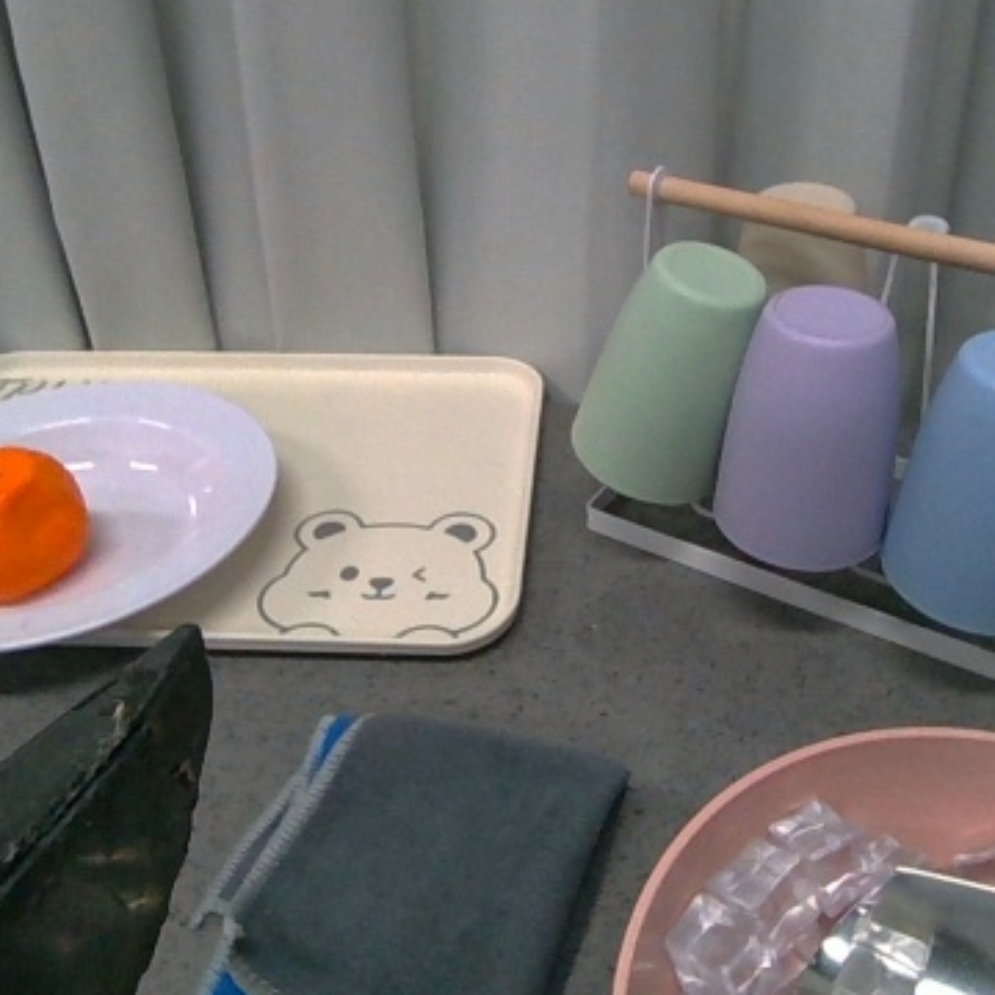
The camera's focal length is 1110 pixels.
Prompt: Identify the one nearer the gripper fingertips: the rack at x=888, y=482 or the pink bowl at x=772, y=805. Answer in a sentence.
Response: That would be the pink bowl.

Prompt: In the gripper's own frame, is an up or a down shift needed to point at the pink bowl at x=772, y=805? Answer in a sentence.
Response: Shift down.

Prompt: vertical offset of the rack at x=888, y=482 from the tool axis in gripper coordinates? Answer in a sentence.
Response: It's 7.5 inches down in the gripper's frame.

